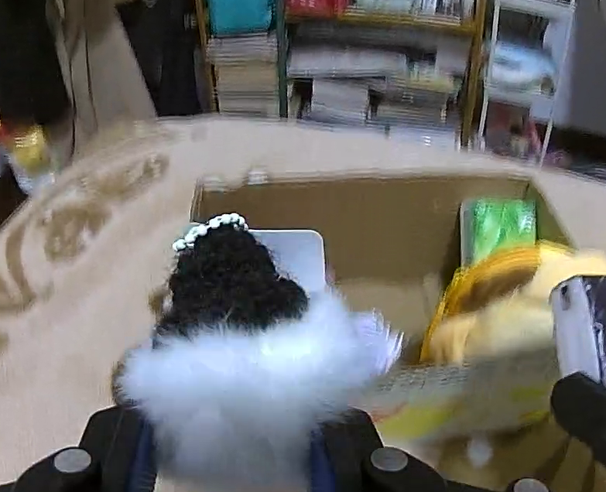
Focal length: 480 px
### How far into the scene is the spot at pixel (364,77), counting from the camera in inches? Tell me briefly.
About 45.2 inches from the camera.

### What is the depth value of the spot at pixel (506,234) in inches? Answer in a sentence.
The depth is 12.3 inches.

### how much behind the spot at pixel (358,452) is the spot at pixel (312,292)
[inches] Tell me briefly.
By about 0.9 inches.

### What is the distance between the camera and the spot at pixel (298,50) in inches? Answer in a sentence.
The spot at pixel (298,50) sits about 45.1 inches away.

